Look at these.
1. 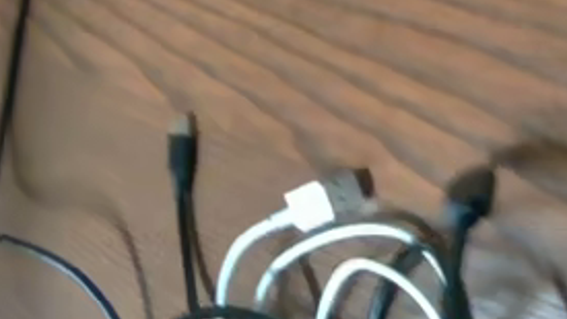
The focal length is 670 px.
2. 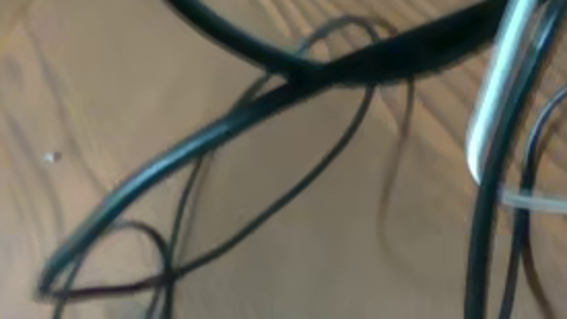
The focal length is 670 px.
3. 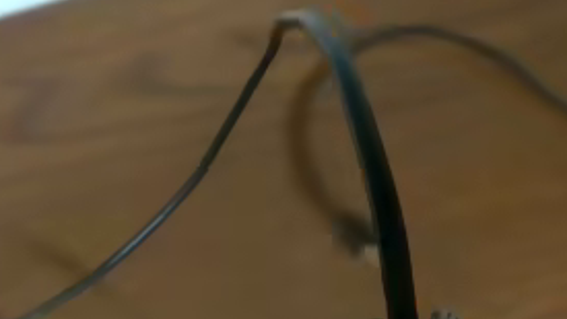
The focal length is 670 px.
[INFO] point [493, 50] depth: 42.9 centimetres
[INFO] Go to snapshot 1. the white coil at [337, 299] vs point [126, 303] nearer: the white coil at [337, 299]
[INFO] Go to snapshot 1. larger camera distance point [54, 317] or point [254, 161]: point [54, 317]
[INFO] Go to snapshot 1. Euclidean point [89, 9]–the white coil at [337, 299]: 22.1 centimetres
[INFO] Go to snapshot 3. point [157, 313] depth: 43.2 centimetres
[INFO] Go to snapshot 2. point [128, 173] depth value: 53.9 centimetres
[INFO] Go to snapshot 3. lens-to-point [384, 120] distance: 43.4 centimetres
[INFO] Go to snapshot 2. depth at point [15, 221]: 63.4 centimetres
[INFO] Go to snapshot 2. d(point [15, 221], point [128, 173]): 15.6 centimetres
